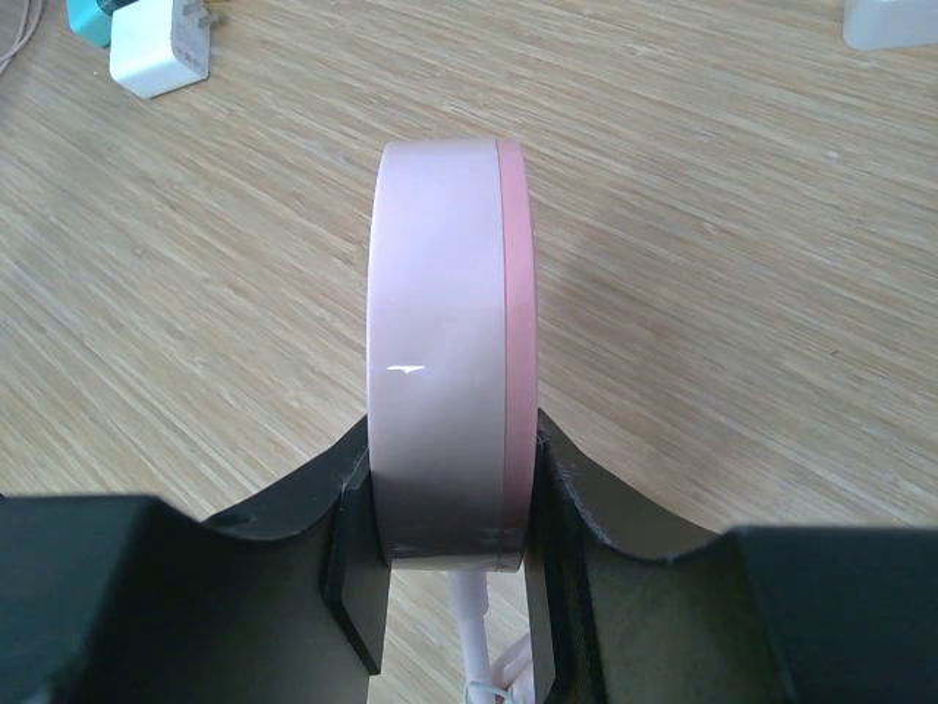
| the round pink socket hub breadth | 1.1 inches |
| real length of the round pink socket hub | 3.2 inches |
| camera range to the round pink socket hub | 3.7 inches |
